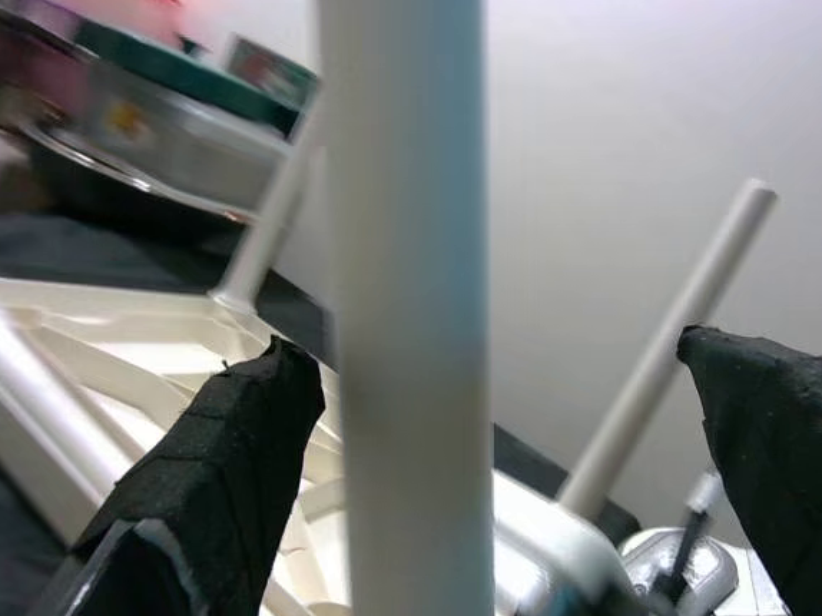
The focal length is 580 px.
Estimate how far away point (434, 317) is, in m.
0.091
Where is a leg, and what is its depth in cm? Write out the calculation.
Pixel: (404, 321)
Opposite edges: (330, 307), (487, 305)
Size in pixels = sqrt((487 - 330)^2 + (307 - 305)^2) = 157 px
Real size: about 2.6 cm
Depth = focal length * real size / size in pixels = 580 * 2.6 / 157 = 9.6 cm
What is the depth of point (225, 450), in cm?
6.8
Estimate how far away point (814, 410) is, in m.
0.071
